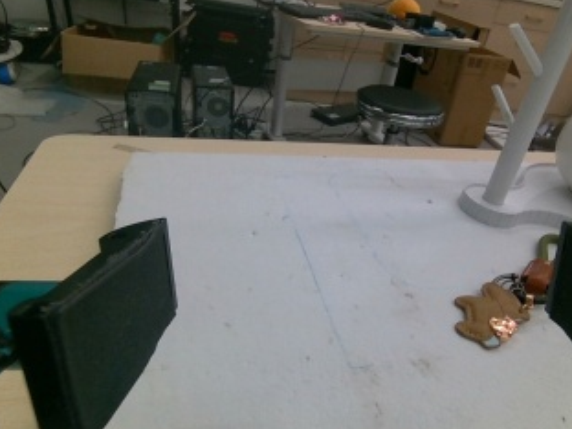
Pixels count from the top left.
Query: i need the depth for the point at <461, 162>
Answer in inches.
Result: 18.6
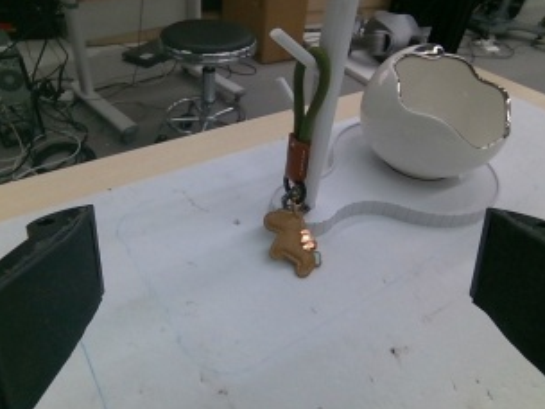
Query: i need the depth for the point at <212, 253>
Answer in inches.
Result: 12.1
